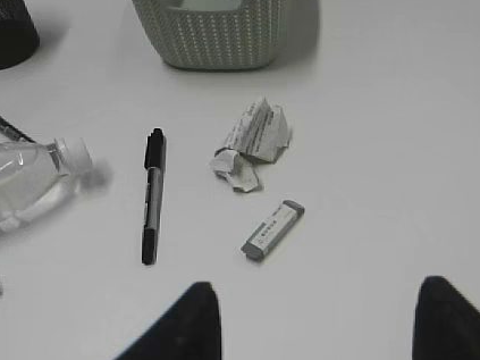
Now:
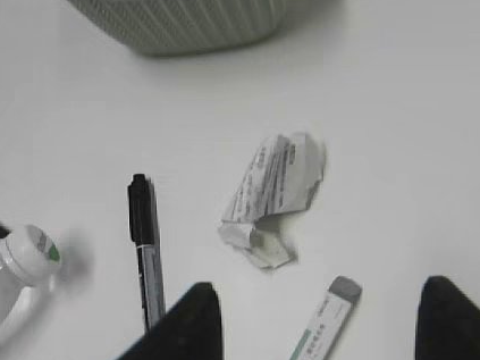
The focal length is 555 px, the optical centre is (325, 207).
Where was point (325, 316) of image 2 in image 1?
[277, 216]
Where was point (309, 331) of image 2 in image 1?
[264, 223]
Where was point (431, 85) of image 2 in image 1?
[370, 105]
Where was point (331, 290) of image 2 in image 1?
[284, 203]
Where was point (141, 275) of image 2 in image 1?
[149, 184]
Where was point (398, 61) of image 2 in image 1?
[349, 90]
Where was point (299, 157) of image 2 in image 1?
[275, 121]
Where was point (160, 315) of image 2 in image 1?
[157, 210]
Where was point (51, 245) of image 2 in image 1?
[87, 154]
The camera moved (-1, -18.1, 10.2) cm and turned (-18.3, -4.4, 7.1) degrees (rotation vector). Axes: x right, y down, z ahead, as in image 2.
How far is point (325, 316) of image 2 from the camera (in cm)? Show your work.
Match in image 1: (277, 216)
Lens distortion: small
Corrected for the turn = (277, 216) rotated by (18.3, 4.4, -7.1) degrees = (309, 38)
Shift in y = 38 - 316 = -278 px
Pixels from centre = 38 - 207 = -169 px
Depth = (focal length * move down - pixels from centre * move ahead) / shift = (555 * (-18.1) - (-169) * 10.2) / (-278) = (-10045.5 - (-1723.8)) / (-278) = -8321.7 / (-278) = 29.9 cm
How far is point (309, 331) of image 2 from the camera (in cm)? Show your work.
Match in image 1: (264, 223)
Lens distortion: small
Corrected for the turn = (264, 223) rotated by (18.3, 4.4, -7.1) degrees = (297, 47)
Shift in y = 47 - 331 = -284 px
Pixels from centre = 47 - 207 = -160 px
Depth = (focal length * move down - pixels from centre * move ahead) / shift = (555 * (-18.1) - (-160) * 10.2) / (-284) = (-10045.5 - (-1632)) / (-284) = -8413.5 / (-284) = 29.6 cm
